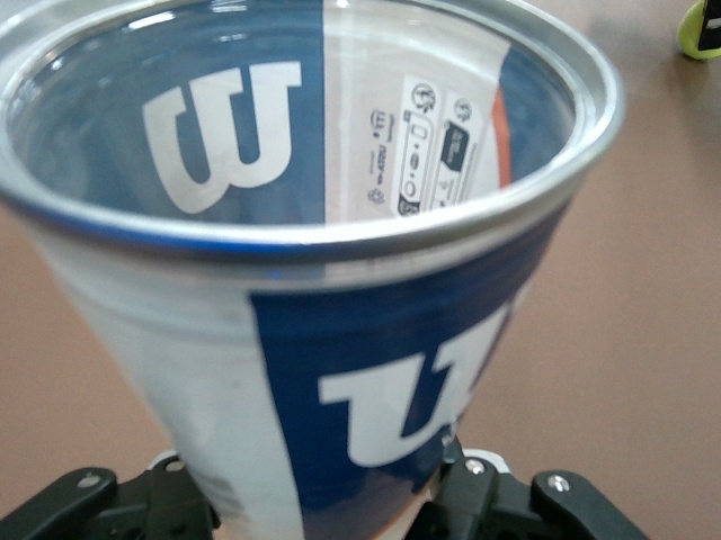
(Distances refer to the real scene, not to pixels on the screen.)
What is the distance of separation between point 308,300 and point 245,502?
0.063 meters

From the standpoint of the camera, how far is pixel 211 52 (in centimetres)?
13.6

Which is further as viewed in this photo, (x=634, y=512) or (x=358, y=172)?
(x=634, y=512)

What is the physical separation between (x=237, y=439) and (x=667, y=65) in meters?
0.603

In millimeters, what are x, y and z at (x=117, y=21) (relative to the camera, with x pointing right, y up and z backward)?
(-67, 69, -118)

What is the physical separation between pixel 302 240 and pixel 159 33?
10.5 cm

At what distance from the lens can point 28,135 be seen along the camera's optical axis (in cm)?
10.1

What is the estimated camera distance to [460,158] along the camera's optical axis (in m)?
0.140

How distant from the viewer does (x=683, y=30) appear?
1.529 ft

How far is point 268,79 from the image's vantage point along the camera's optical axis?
14.6 cm

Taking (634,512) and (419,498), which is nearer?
(419,498)

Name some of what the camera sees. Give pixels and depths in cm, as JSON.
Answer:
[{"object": "can", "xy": [328, 260], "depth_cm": 6.2}]

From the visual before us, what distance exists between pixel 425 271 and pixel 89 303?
2.00 inches

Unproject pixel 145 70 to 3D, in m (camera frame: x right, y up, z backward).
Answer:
(-0.064, 0.060, -0.127)

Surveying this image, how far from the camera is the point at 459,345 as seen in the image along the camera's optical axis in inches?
3.27

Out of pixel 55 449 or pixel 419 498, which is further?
pixel 55 449

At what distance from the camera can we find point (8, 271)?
0.274 metres

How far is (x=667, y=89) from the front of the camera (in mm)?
456
